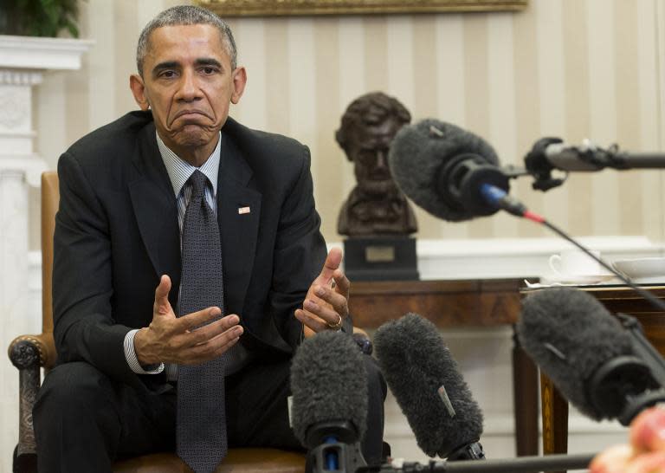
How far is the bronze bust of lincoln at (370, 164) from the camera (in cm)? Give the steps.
Edges: (374, 91), (377, 236)
Actual span parallel to the image plane ≈ 28.1 cm
Apparent span = √((377 − 374)² + (236 − 91)²) = 145 px
Focal length ≈ 2580 px
Depth = focal length × actual span / apparent span = 2580 × 28.1 / 145 = 500.0 cm
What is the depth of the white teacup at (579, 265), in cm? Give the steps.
Edges: (554, 275), (609, 274)
Actual span parallel to the image plane ≈ 9.1 cm
Apparent span = √((609 − 554)² + (275 − 274)²) = 55 px
Depth = focal length × actual span / apparent span = 2580 × 9.1 / 55 = 426.9 cm
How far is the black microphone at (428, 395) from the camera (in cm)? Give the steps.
Edges: (394, 319), (465, 457)
Actual span parallel to the image plane ≈ 22.1 cm
Apparent span = √((465 − 394)² + (457 − 319)²) = 155 px
Depth = focal length × actual span / apparent span = 2580 × 22.1 / 155 = 367.9 cm
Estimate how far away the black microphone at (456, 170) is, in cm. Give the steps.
Edges: (392, 176), (509, 176)
Actual span parallel to the image plane ≈ 14.3 cm
Apparent span = 509 − 392 = 117 px
Depth = focal length × actual span / apparent span = 2580 × 14.3 / 117 = 315.3 cm
